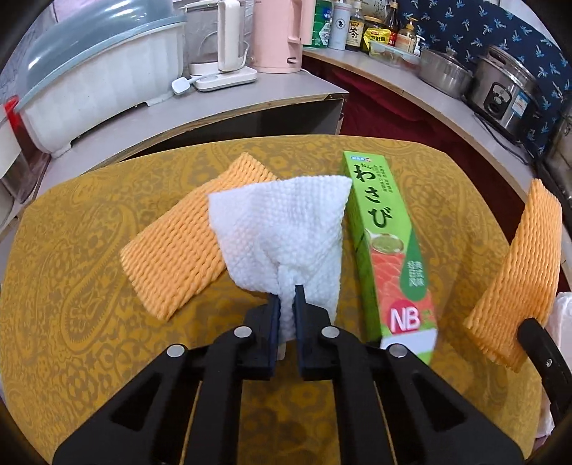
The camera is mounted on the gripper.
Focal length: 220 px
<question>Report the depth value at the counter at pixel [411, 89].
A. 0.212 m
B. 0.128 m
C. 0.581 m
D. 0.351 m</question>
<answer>D.</answer>
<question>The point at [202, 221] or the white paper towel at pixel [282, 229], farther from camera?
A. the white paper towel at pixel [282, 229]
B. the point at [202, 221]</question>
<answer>B.</answer>
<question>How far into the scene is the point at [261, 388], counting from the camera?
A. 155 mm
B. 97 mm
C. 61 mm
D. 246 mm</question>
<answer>B.</answer>
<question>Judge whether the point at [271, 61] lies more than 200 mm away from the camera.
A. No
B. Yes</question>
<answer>B.</answer>
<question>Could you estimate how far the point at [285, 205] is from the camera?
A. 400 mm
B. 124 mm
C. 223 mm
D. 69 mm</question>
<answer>B.</answer>
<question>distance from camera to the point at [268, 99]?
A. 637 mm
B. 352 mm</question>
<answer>B.</answer>
